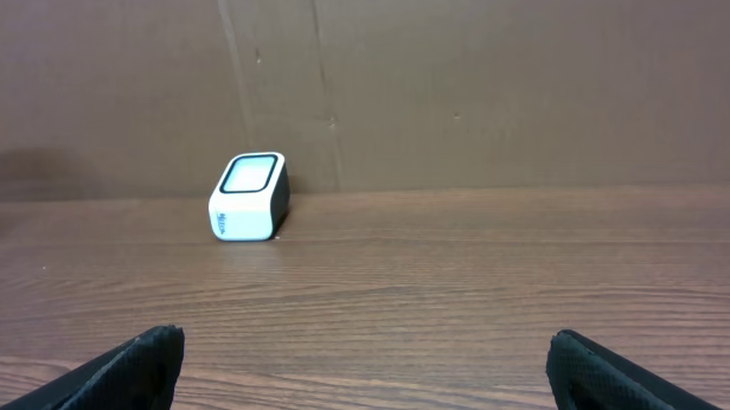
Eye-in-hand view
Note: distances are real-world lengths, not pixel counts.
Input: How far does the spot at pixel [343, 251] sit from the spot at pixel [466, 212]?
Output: The distance is about 0.186 m.
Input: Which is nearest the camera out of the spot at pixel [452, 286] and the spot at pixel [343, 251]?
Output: Looks like the spot at pixel [452, 286].
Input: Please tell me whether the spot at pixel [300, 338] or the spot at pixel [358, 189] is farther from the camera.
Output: I think the spot at pixel [358, 189].
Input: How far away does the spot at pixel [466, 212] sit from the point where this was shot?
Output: 0.539 m.
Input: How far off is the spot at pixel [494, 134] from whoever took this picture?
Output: The spot at pixel [494, 134] sits about 0.570 m away.
